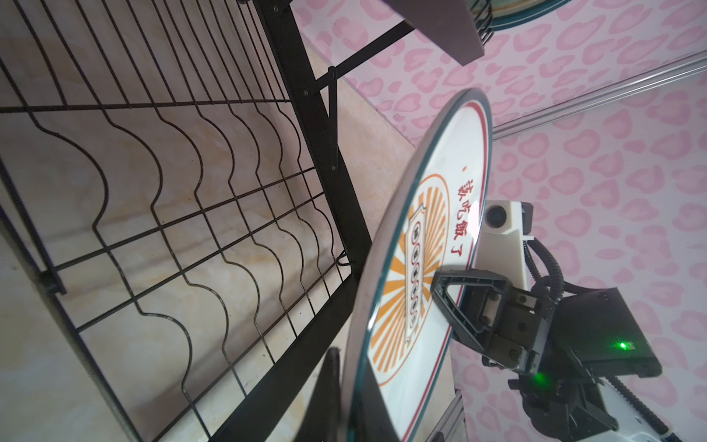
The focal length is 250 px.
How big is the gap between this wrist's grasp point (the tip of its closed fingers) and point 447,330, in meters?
0.157

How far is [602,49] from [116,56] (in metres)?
0.847

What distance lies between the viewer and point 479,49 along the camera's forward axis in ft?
0.581

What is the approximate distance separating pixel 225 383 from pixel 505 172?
86.9cm

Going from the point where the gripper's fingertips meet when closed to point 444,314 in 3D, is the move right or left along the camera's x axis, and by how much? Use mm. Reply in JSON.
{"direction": "right", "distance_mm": 83}

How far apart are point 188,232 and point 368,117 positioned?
46.9 centimetres

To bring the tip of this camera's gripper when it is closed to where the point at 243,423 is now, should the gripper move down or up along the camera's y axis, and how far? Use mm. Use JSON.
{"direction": "down", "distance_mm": 106}

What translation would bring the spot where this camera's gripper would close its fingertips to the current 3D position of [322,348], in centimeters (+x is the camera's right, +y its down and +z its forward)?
(-2.4, 7.3, 15.8)

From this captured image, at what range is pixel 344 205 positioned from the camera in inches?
13.75

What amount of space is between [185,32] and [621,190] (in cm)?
93.9

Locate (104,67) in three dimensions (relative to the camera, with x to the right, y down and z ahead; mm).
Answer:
(-185, -110, 189)

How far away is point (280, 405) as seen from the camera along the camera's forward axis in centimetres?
20.5

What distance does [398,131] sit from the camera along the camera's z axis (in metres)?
0.749

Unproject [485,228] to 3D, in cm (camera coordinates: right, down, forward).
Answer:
(14.2, 0.8, 25.0)

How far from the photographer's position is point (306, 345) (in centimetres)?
26.9

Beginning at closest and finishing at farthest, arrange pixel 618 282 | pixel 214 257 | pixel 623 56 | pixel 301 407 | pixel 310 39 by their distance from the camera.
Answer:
pixel 214 257, pixel 301 407, pixel 310 39, pixel 623 56, pixel 618 282

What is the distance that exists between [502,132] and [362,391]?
0.906m

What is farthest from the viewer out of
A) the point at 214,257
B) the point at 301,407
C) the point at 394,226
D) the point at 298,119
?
the point at 298,119

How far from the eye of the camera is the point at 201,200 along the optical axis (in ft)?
0.757

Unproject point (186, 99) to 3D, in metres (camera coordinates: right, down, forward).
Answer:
(-0.151, -0.108, 0.234)

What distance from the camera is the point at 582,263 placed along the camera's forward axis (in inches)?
25.68

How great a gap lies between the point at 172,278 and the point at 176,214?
5.1cm

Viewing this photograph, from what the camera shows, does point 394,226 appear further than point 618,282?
No

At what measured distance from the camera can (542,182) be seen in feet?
2.351

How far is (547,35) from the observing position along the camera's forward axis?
50.0 cm

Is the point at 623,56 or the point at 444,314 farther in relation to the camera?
the point at 623,56

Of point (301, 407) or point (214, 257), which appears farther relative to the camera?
point (301, 407)
